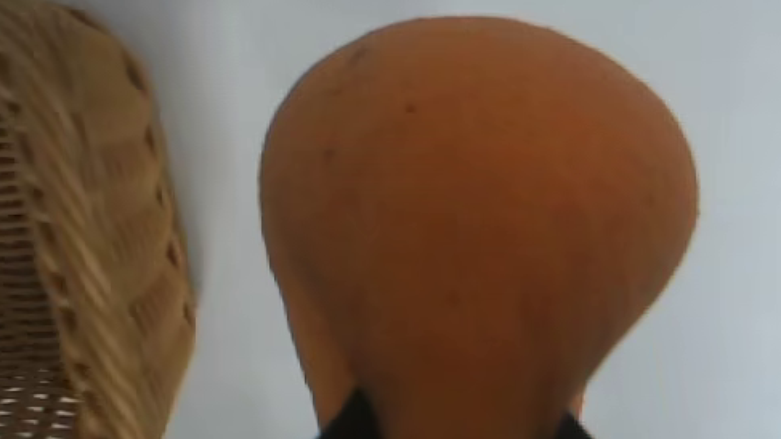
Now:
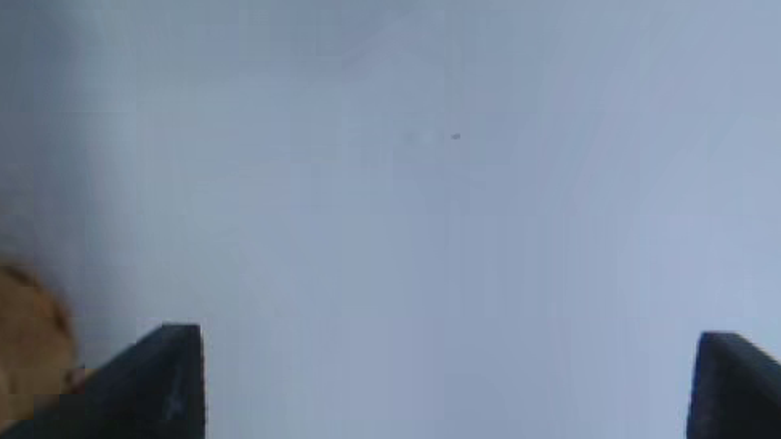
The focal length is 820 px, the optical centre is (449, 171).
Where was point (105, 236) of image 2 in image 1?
out of view
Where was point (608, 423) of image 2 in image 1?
[748, 232]
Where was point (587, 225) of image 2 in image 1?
out of view
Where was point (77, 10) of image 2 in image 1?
out of view
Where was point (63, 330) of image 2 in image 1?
[136, 87]
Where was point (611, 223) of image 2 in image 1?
out of view
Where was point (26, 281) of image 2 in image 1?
[94, 27]
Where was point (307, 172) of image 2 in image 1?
out of view
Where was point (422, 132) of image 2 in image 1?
out of view
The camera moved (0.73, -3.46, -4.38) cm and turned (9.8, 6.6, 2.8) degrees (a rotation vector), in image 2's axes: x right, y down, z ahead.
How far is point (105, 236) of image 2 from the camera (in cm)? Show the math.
In image 1: out of view, so can't triangulate
Depth ≈ 31.4 cm
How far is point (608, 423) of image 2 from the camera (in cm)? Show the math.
In image 1: (748, 232)
Lens distortion: small
Without the rotation = (748, 232) rotated by (-9.8, -6.6, -2.8) degrees = (657, 359)
Parallax in y = 359 − 423 = -64 px
Pixels from centre = 359 − 171 = 188 px
Depth = (focal length × move down − pixels from centre × move ahead) ÷ parallax = (820 × (-3.46) − 188 × (-4.38)) ÷ (-64) = (-2837.2 − (-823.44)) ÷ (-64) = -2013.76 ÷ (-64) = 31.5 cm
